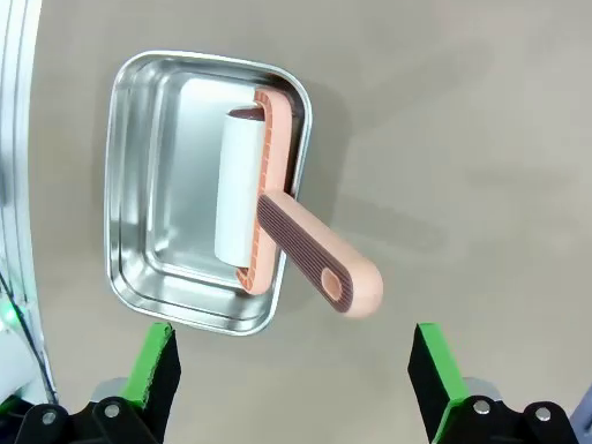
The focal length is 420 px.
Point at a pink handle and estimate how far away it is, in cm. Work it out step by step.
Pixel: (309, 250)
Edge pixels: (300, 270), (336, 234)
Size in the image = √((336 - 300)² + (270 - 234)²) = 51 px
True size ≈ 2.5 cm
Distance = focal length · true size / size in the image = 420 · 2.5 / 51 = 20.6 cm
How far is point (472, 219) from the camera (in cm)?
30.9
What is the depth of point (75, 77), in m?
0.290
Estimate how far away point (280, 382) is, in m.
0.375
